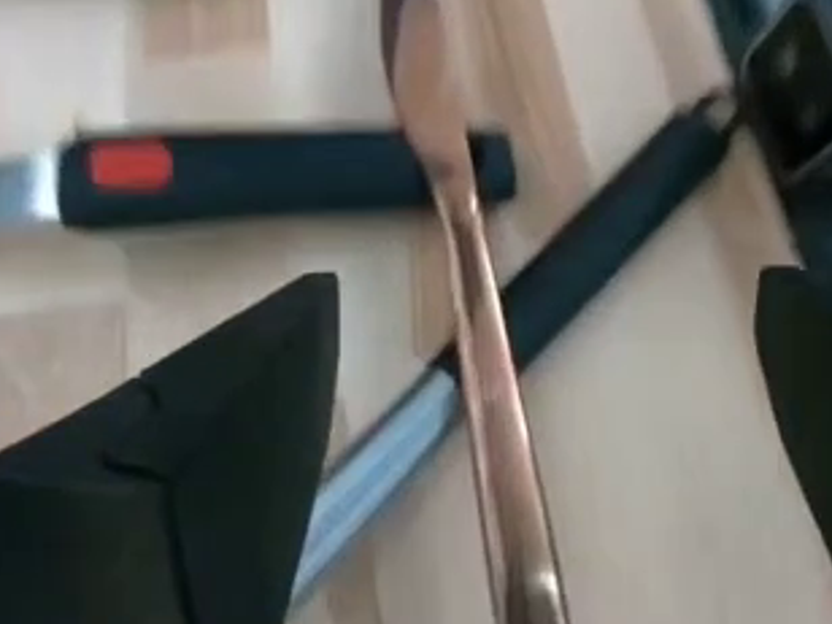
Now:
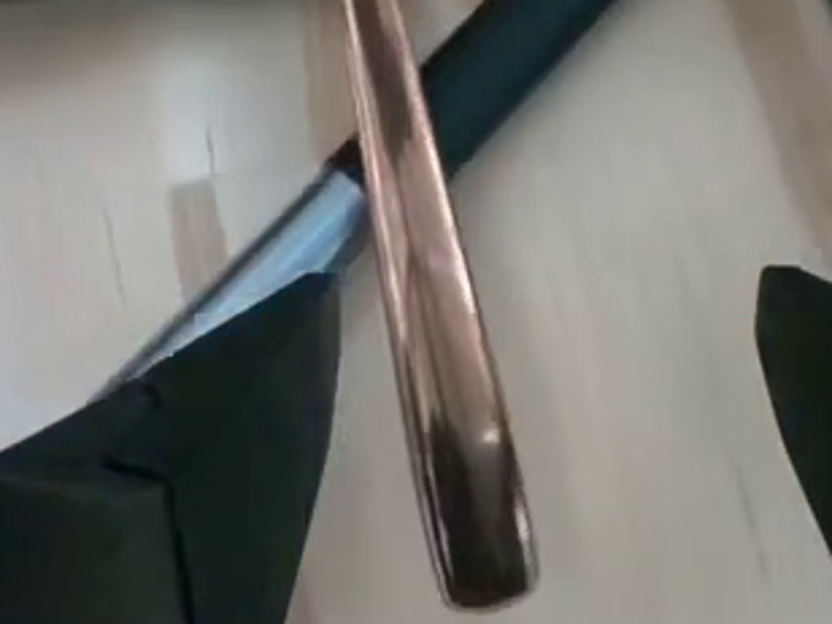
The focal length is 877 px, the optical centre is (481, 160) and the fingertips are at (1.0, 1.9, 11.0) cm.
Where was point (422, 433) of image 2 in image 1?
[499, 594]
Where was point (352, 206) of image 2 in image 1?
[449, 394]
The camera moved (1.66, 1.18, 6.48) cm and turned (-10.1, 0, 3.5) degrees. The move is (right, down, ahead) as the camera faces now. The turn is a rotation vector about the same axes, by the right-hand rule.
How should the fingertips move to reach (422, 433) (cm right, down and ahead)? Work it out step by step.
Same point in image 1: (499, 594)
Lens distortion: small
Corrected for the turn = (499, 594) rotated by (10.1, 0, -3.5) degrees = (518, 414)
Disparity in x = 518 - 422 = 96 px
Pixels from centre = 518 - 481 = 37 px
Depth = (focal length * move right - pixels from centre * move ahead) / disparity = (877 * 1.66 - 37 * 6.48) / 96 = (1455.82 - 239.76) / 96 = 1216.06 / 96 = 12.7 cm
Right of the camera = (x - centre x) * depth / focal length = (422 - 481) * 12.7 / 877 = -0.9 cm
Down from the camera = (y - centre y) * depth / focal length = (433 - 160) * 12.7 / 877 = 4.0 cm
Offset = (right, down, depth) - fingertips = (-0.9, 4.0, 12.7) - (1.0, 1.9, 11.0) = (-1.9, 2.1, 1.7) cm
Between the fingers? no
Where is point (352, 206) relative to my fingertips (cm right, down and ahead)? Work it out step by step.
Same point in image 1: (449, 394)
Lens distortion: small
Corrected for the turn = (449, 394) rotated by (10.1, 0, -3.5) degrees = (459, 236)
Disparity in x = 459 - 352 = 107 px
Pixels from centre = 459 - 481 = -22 px
Depth = (focal length * move right - pixels from centre * move ahead) / disparity = (877 * 1.66 - (-22) * 6.48) / 107 = (1455.82 - (-142.56)) / 107 = 1598.38 / 107 = 14.9 cm
Right of the camera = (x - centre x) * depth / focal length = (352 - 481) * 14.9 / 877 = -2.2 cm
Down from the camera = (y - centre y) * depth / focal length = (206 - 160) * 14.9 / 877 = 0.8 cm
Offset = (right, down, depth) - fingertips = (-2.2, 0.8, 14.9) - (1.0, 1.9, 11.0) = (-3.2, -1.1, 3.9) cm
Between the fingers? no
